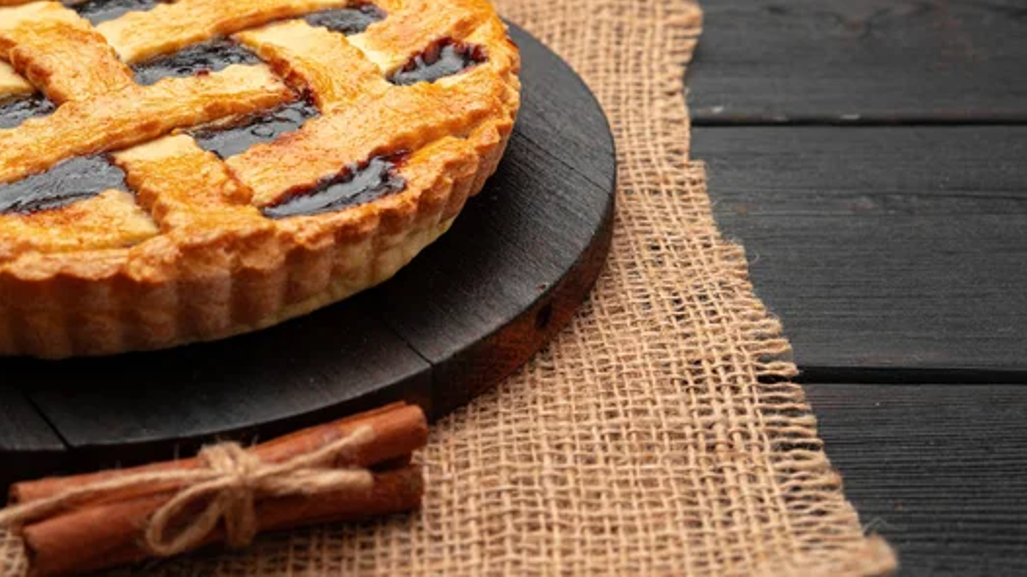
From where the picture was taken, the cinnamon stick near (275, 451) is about 55.2 cm away.
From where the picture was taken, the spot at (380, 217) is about 59.4 cm away.
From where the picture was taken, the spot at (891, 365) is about 63.3 cm away.
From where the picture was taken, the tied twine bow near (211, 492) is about 53.8 cm away.
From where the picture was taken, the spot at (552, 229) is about 64.9 cm away.
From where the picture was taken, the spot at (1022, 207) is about 71.5 cm away.
